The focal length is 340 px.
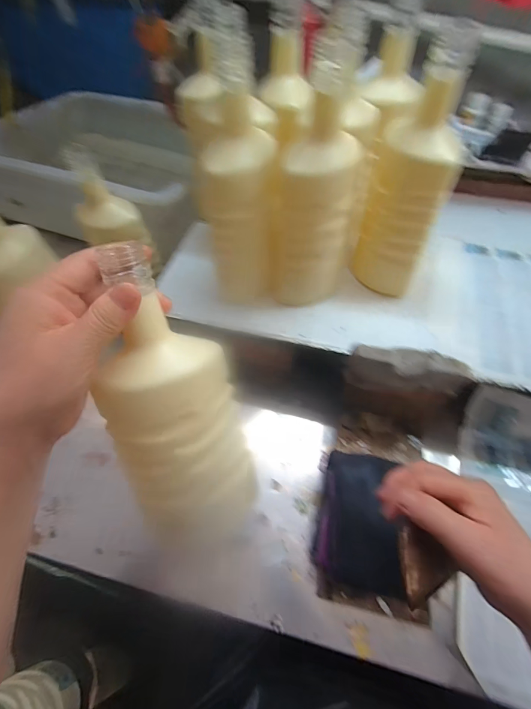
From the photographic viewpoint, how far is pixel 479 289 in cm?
44.7

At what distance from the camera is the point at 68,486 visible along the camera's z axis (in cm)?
45.8

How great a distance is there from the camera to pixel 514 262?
0.478 meters

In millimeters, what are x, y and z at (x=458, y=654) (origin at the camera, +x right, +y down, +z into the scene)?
(196, 305, 343)

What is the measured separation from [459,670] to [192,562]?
0.295 meters

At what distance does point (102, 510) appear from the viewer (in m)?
0.436

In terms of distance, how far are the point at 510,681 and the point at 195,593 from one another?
332 mm

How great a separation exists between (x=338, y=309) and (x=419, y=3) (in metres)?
0.318

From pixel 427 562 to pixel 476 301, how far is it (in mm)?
325

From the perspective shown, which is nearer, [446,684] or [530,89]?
[446,684]

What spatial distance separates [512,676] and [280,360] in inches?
16.90

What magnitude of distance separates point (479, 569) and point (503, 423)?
0.292 metres

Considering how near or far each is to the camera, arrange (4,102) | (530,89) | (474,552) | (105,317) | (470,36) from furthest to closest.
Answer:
(530,89) → (4,102) → (470,36) → (474,552) → (105,317)

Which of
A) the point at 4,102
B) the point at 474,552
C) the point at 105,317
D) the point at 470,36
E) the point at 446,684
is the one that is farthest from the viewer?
the point at 4,102

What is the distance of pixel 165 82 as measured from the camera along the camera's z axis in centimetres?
53.2

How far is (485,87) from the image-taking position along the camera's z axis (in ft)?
2.293

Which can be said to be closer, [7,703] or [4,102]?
[7,703]

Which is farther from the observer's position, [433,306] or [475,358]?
[433,306]

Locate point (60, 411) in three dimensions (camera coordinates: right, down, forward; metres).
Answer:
(-0.130, 0.036, 0.213)

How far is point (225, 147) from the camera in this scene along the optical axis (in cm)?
32.2

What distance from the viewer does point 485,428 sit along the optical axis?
0.460 metres

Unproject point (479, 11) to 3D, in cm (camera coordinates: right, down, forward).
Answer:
(36.9, -59.1, 58.1)

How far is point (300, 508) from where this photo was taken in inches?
16.74
